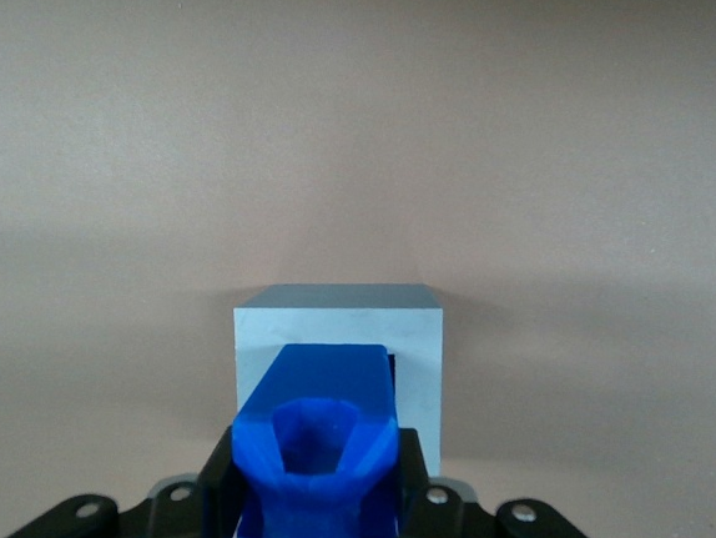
| depth of point <478, 396> | 28.8 centimetres |
| estimated depth of point <146, 427> | 29.4 centimetres |
| est. distance point <428, 187> to point <253, 469> | 19.6 centimetres |
| nearest pick (point <253, 469>, point <242, 63>) | point <253, 469> |
| point <46, 288> range from camera | 28.7 centimetres |
| depth at point <428, 187> | 27.7 centimetres |
| distance from camera to point <706, 165> | 27.3 centimetres |
